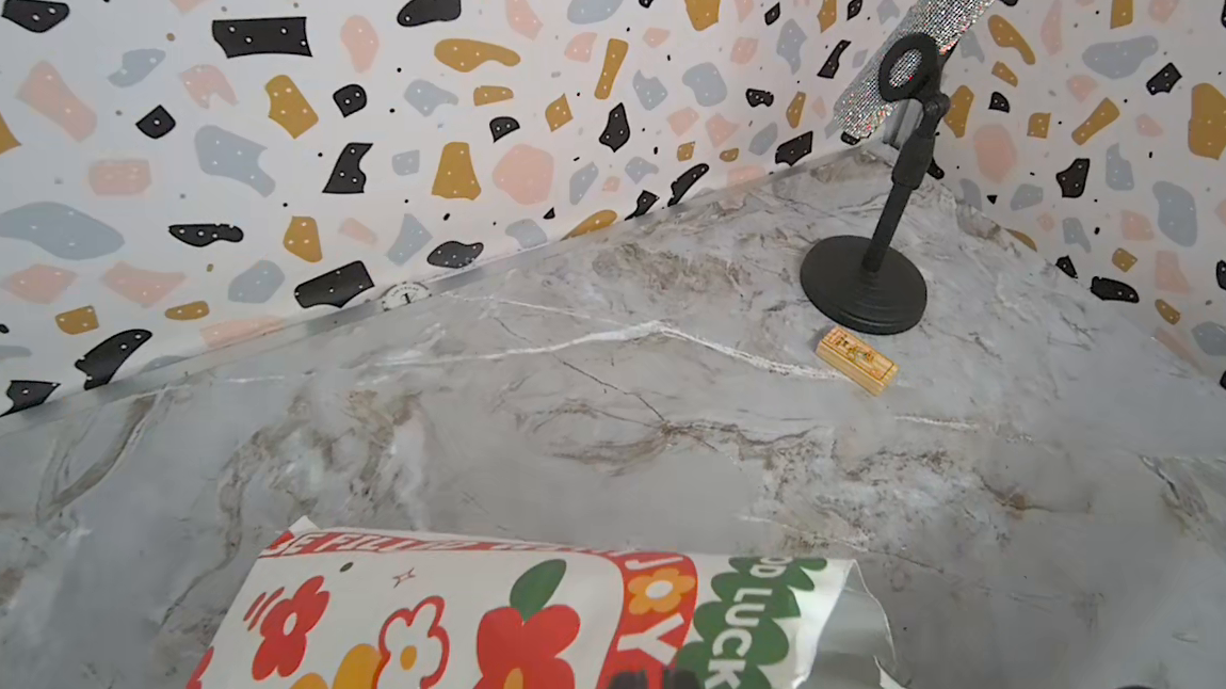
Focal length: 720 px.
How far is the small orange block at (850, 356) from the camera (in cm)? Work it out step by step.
Real span: about 6.3 cm
Edge pixels: (823, 337), (890, 384)
Span in the image = sqrt((890 - 823)^2 + (384 - 337)^2) = 82 px
Depth = focal length * real span / span in the image = 720 * 6.3 / 82 = 55.3 cm
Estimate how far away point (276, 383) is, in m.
0.505
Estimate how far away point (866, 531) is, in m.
0.482
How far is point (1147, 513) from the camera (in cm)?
52.3
